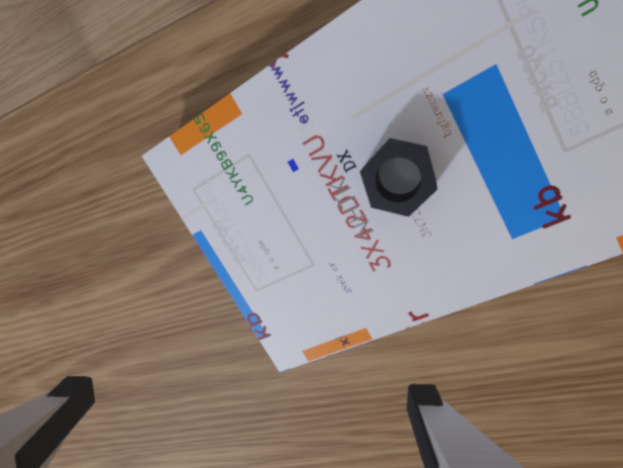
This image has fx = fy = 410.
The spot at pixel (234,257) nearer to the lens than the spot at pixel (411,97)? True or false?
false
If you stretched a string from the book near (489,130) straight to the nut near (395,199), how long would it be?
about 4.2 centimetres
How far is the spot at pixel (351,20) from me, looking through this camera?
about 15.0 centimetres
